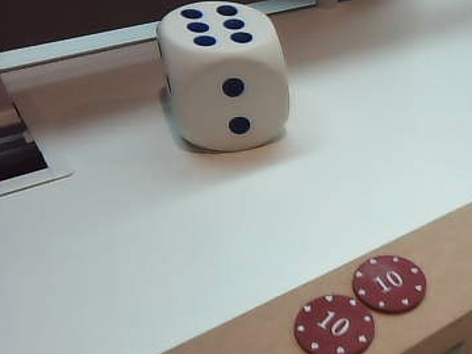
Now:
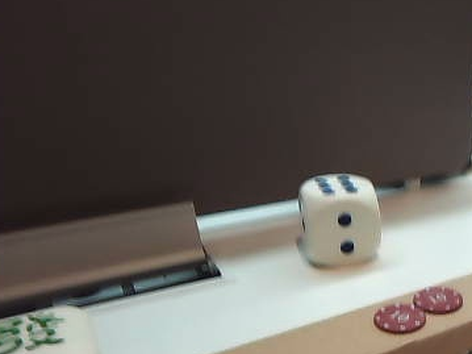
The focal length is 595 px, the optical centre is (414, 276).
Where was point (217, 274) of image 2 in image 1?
[41, 165]
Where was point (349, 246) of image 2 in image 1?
[242, 125]
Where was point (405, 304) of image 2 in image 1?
[341, 295]
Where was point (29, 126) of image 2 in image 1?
out of view
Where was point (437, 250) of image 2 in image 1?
[367, 123]
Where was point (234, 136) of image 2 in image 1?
out of view
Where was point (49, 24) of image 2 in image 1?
out of view
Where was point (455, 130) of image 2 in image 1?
out of view
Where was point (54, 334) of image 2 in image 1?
out of view
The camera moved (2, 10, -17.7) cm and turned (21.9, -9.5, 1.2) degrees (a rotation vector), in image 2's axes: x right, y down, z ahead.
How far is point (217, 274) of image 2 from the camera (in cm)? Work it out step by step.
Same point in image 1: (41, 165)
Lens distortion: small
Corrected for the turn = (41, 165) rotated by (-21.9, 9.5, -1.2) degrees = (166, 402)
Parallax in y = 402 - 274 = 128 px
Pixels from centre = 402 - 276 = 126 px
Depth = (focal length × move down - pixels from centre × move ahead) / parallax = (595 × 10 - 126 × (-17.7)) / 128 = (5950 - (-2230.2)) / 128 = 8180.2 / 128 = 63.9 cm
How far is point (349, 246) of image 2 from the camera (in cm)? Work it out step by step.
Same point in image 1: (242, 125)
Lens distortion: small
Corrected for the turn = (242, 125) rotated by (-21.9, 9.5, -1.2) degrees = (348, 360)
Parallax in y = 360 - 246 = 114 px
Pixels from centre = 360 - 276 = 84 px
Depth = (focal length × move down - pixels from centre × move ahead) / parallax = (595 × 10 - 84 × (-17.7)) / 114 = (5950 - (-1486.8)) / 114 = 7436.8 / 114 = 65.2 cm
